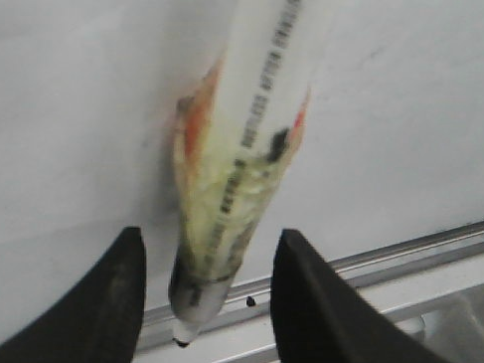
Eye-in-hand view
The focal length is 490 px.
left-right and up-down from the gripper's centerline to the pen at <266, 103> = 0.009 m right, then 0.048 m up
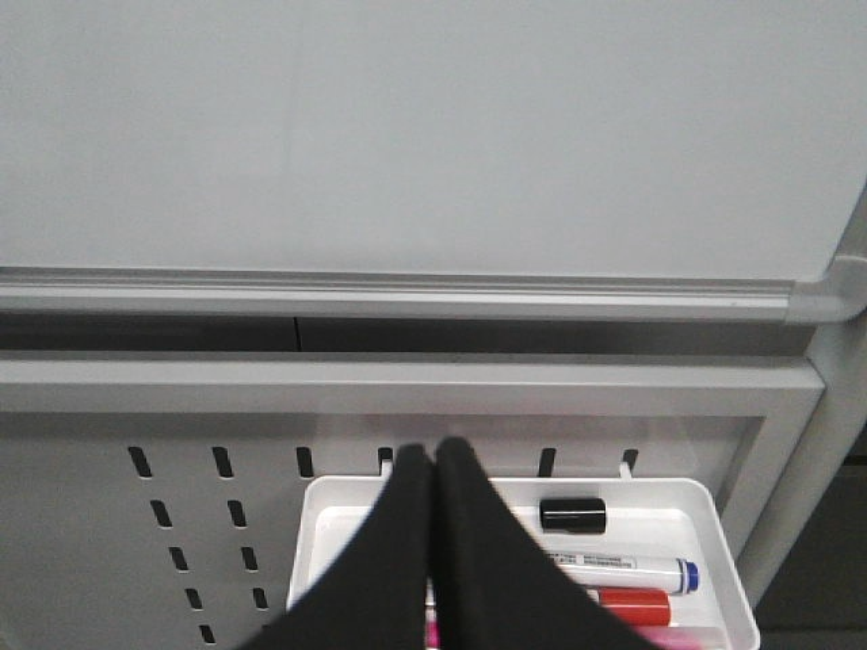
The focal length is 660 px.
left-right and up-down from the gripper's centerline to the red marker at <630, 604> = 0.090 m right, then 0.164 m down
